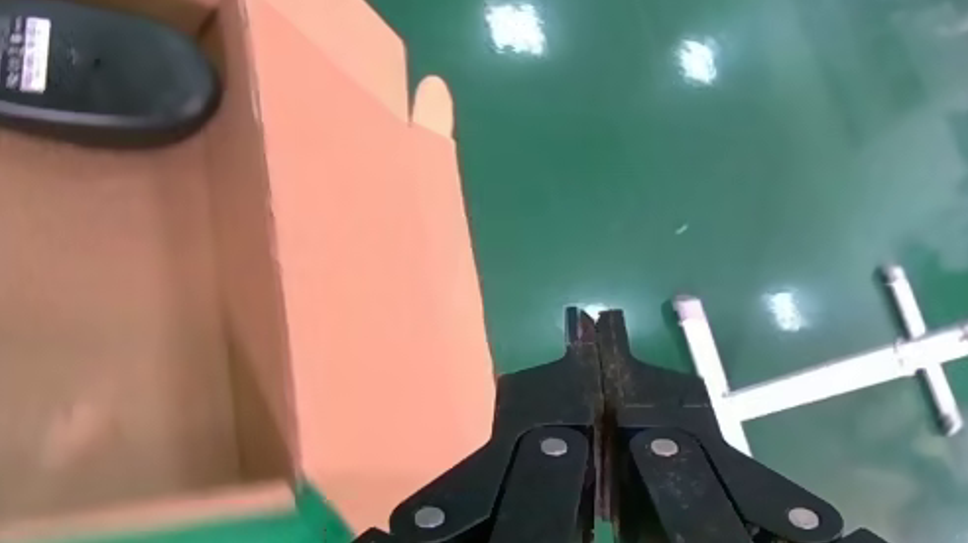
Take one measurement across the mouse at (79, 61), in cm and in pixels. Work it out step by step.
Actual size ≈ 6.1 cm
Endpoints: (63, 138), (92, 4)
Size in pixels = √((92 − 63)² + (138 − 4)²) = 137 px
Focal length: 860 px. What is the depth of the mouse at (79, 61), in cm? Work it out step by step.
Distance = focal length × actual size / size in pixels = 860 × 6.1 / 137 = 38.3 cm
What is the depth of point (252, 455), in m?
0.389
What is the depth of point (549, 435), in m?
0.118
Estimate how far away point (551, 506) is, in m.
0.102
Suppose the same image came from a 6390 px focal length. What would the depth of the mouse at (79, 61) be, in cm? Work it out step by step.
Distance = focal length × actual size / size in pixels = 6390 × 6.1 / 137 = 284.5 cm
